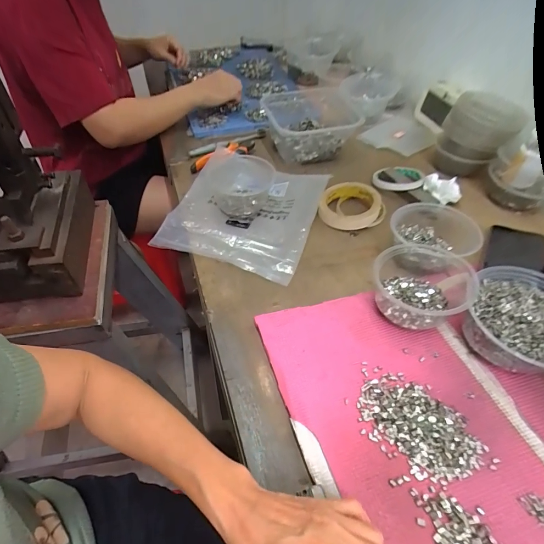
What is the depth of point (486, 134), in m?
0.57
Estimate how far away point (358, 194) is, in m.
0.55
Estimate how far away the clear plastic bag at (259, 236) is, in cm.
57.3
